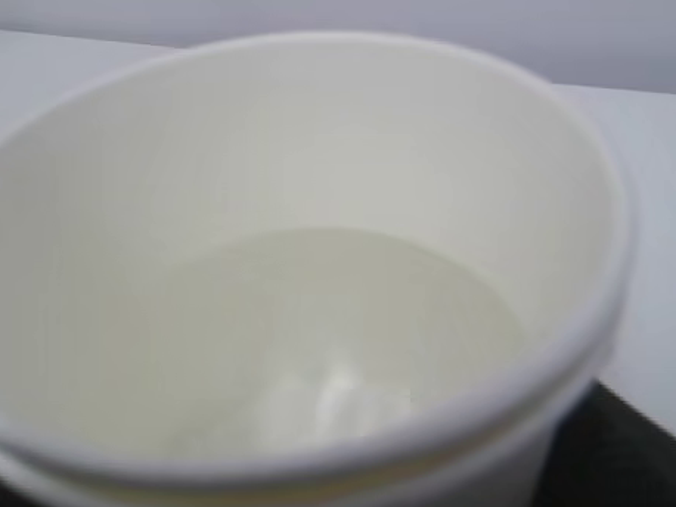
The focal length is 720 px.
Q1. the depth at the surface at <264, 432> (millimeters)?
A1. ~141mm

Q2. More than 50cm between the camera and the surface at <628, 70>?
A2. no

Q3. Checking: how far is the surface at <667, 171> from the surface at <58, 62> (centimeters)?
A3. ~25.9cm

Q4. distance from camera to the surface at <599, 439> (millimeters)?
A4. ~87mm

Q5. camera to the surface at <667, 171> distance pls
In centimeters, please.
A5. ~21.9cm

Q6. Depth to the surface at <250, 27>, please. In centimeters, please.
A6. ~32.2cm

